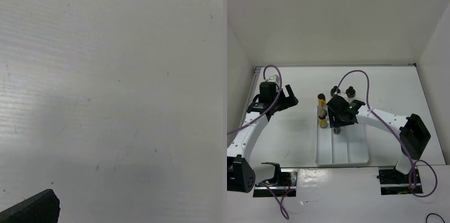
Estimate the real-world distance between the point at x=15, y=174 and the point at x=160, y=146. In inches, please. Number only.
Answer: 4.6
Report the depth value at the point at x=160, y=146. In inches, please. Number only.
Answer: 12.4
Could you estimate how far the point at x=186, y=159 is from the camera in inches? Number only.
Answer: 12.5
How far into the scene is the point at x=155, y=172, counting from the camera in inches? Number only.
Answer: 12.3
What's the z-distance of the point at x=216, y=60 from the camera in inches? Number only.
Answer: 12.8
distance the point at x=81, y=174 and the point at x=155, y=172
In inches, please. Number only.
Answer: 2.4
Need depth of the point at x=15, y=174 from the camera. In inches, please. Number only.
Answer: 11.6
